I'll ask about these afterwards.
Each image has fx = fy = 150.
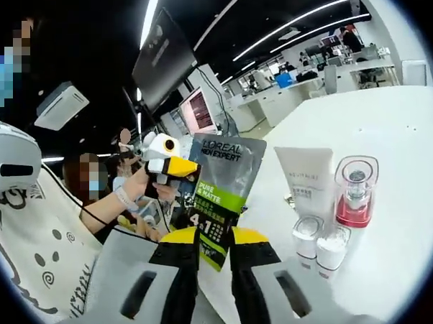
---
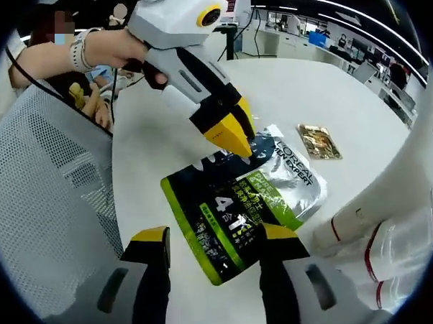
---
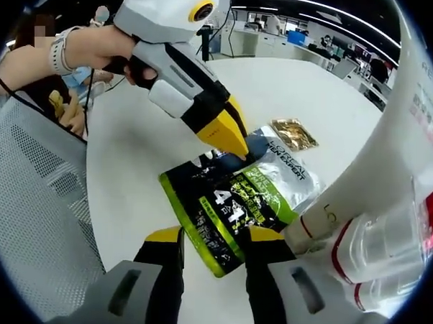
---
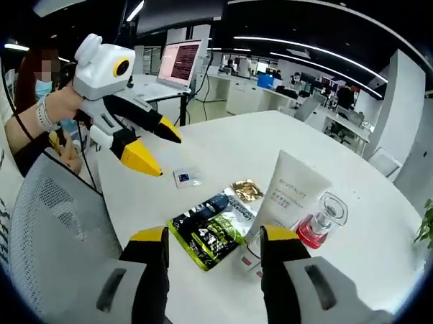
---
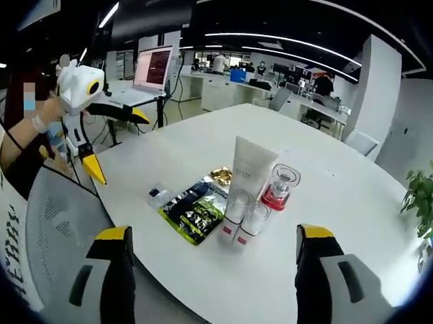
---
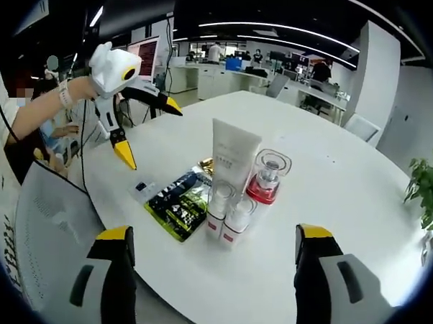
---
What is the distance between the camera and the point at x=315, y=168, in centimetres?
40.5cm.
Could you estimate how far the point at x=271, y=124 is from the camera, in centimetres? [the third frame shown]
21.7cm.
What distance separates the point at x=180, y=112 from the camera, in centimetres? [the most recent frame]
26.1cm.
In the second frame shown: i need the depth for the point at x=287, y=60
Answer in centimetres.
45.8cm.
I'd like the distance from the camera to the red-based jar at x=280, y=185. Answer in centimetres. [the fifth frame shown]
18.0cm.
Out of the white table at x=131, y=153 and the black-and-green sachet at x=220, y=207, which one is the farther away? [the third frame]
The white table.
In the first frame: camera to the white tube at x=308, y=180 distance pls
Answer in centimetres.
11.4cm.
